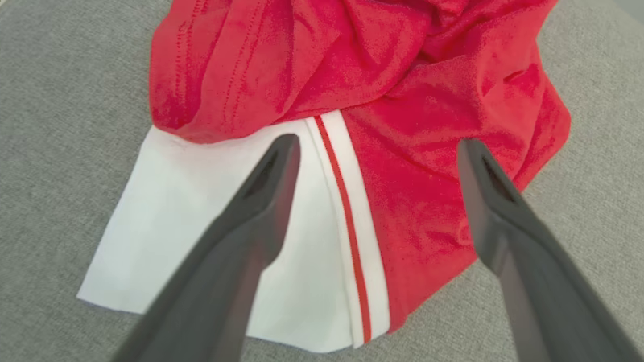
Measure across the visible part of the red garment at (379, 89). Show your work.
True span ~ 19.4 cm
Edges: (150, 89), (555, 90)
Apparent span = sqrt((555 - 150)**2 + (90 - 89)**2) = 405 px
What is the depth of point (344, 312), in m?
0.16
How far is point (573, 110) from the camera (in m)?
0.24
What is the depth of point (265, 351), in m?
0.16
